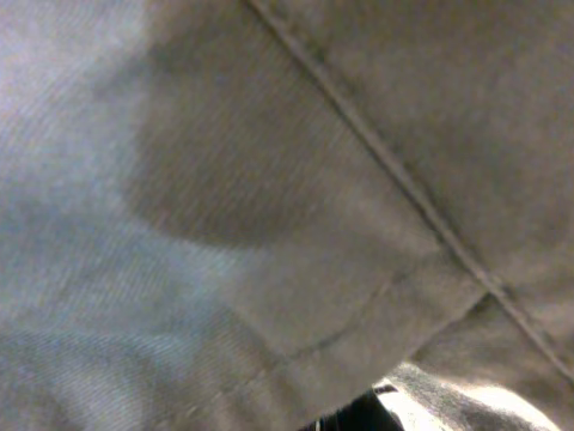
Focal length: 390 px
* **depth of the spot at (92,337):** 8.4 centimetres
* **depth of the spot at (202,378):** 8.2 centimetres
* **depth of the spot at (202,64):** 6.2 centimetres
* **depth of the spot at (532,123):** 6.4 centimetres
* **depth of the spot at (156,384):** 8.3 centimetres
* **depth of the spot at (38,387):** 8.5 centimetres
